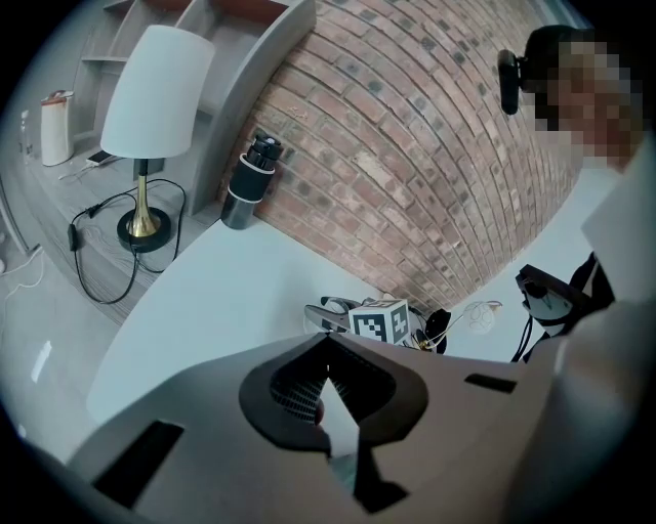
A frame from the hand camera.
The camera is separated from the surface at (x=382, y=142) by 35.2 cm.
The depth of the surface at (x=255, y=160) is 28.7 cm.
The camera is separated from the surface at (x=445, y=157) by 35.3 cm.
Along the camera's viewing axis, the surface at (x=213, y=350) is 20.2 cm out.
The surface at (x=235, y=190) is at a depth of 31.9 cm.
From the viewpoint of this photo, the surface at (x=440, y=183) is 40.8 cm away.
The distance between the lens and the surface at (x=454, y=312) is 81.5 cm.
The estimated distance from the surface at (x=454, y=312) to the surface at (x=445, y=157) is 94.0 cm.
